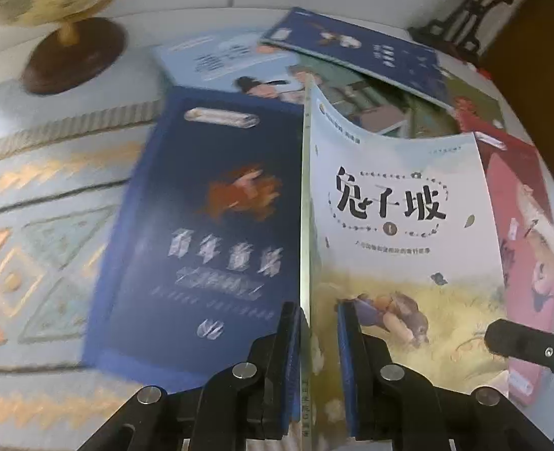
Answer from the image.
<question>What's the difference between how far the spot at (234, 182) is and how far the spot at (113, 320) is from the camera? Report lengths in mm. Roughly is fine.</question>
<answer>~39 mm.</answer>
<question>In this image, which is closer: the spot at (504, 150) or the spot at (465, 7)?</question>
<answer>The spot at (504, 150).</answer>
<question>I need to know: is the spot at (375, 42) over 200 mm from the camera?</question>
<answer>Yes.</answer>
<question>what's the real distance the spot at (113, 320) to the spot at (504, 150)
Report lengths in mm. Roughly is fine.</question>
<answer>~432 mm.</answer>
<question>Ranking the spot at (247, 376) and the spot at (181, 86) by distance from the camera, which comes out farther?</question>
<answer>The spot at (181, 86).</answer>
